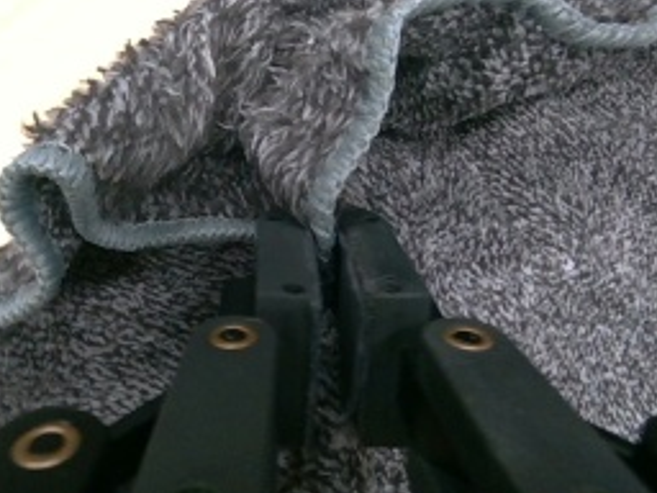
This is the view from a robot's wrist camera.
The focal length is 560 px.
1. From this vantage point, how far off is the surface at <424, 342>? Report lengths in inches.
3
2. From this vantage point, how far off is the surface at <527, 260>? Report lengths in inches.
5
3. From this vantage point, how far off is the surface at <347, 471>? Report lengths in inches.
4
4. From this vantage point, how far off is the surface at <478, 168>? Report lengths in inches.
6
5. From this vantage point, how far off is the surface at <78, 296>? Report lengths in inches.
5
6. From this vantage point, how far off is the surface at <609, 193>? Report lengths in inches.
6
